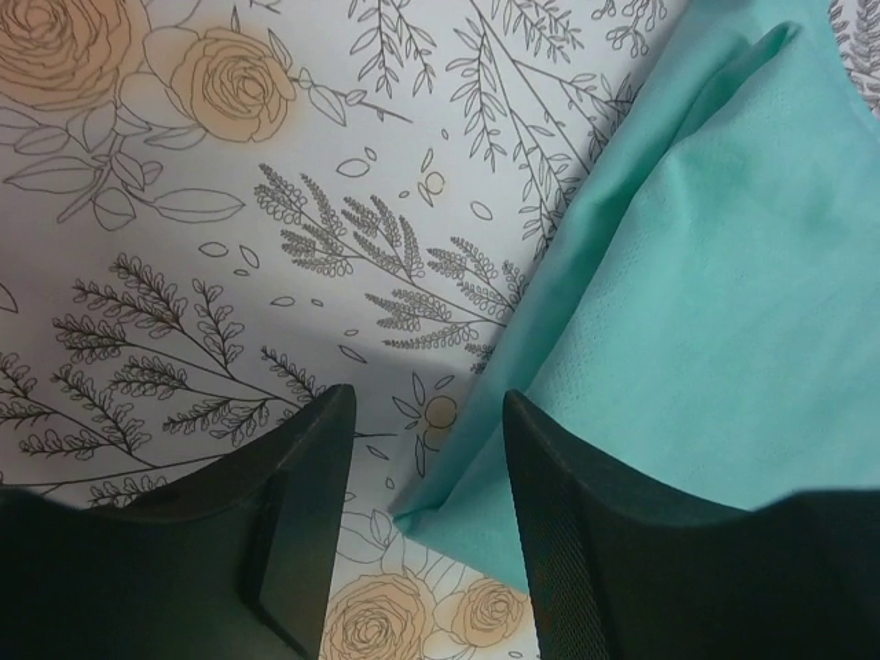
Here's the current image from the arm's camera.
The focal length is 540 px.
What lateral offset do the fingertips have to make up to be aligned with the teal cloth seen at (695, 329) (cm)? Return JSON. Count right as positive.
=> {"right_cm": 8.9}
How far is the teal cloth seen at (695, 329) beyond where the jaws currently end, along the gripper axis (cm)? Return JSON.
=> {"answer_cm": 3.3}
